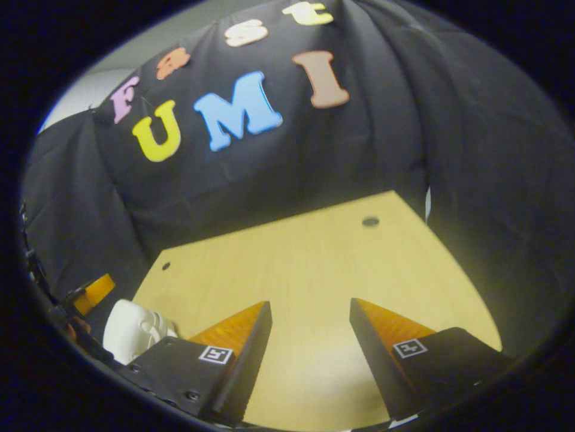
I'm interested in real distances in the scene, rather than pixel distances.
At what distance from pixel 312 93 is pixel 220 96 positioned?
1.350 feet

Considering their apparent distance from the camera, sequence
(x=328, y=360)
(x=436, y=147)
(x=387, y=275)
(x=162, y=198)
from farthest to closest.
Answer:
1. (x=162, y=198)
2. (x=436, y=147)
3. (x=387, y=275)
4. (x=328, y=360)

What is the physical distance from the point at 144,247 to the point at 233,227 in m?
0.75

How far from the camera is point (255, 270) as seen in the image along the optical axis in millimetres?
541

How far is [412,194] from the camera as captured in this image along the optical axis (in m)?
0.77

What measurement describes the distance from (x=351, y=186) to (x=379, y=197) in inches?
5.73

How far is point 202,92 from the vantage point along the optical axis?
2.210 feet

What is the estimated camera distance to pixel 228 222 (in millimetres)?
915

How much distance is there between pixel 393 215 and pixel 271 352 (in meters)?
0.55

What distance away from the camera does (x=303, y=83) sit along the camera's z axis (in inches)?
24.77

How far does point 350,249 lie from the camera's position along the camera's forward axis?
49.1 centimetres

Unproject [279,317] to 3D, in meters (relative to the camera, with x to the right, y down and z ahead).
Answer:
(-0.023, 0.256, 0.379)

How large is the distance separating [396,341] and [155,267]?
983mm

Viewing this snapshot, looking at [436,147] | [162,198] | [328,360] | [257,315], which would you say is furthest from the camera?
[162,198]

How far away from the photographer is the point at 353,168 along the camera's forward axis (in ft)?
2.45

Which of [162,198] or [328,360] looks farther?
[162,198]

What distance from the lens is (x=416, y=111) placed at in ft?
1.98

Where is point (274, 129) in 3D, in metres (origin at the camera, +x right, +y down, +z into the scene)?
(-0.060, -0.404, 0.722)

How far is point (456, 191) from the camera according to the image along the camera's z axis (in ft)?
1.96

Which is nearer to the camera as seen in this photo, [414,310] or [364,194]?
[414,310]

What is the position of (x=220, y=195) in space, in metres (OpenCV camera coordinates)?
(-0.318, -0.110, 0.864)

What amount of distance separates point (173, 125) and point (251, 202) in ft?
2.05

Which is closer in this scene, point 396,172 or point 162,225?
point 396,172
